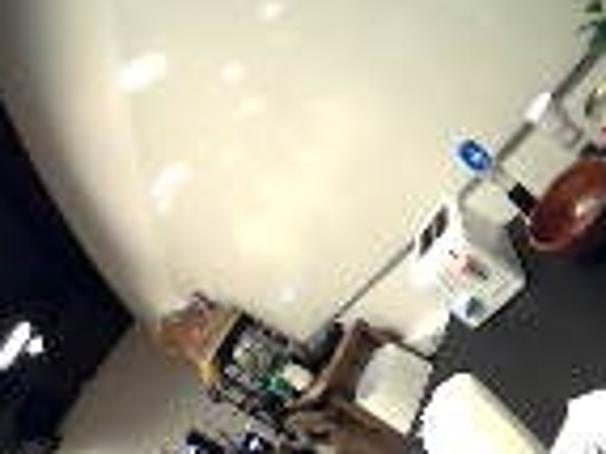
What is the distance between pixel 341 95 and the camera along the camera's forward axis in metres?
0.85

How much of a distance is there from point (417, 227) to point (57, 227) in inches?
170.59

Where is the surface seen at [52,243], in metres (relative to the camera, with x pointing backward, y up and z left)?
(-3.531, -0.084, 3.268)

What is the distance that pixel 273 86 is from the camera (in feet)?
3.04

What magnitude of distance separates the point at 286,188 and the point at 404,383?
0.84 meters

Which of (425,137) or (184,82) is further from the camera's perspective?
(184,82)

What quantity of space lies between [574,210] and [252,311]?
2026 mm

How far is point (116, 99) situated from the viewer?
139.1 centimetres

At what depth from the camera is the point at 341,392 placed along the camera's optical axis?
1.24m

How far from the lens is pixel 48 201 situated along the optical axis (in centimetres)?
325.9

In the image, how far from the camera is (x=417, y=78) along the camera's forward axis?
0.71 meters

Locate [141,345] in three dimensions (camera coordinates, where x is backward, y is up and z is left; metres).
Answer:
(-5.866, -2.359, 3.369)

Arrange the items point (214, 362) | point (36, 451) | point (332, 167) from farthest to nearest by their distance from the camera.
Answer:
point (36, 451) → point (214, 362) → point (332, 167)

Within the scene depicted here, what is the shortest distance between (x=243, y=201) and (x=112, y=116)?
0.89 meters

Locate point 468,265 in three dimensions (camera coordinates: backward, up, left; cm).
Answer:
(-56.9, -6.3, -31.5)

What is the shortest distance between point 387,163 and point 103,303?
18.971 feet

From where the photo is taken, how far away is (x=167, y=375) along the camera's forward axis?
545.4 centimetres

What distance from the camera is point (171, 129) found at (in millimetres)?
1279

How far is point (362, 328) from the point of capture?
4.606ft

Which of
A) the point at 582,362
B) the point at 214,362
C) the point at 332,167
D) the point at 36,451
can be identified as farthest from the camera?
the point at 36,451

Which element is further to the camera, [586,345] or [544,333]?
[544,333]

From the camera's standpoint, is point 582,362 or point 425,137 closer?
point 582,362

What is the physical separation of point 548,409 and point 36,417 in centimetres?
667.5
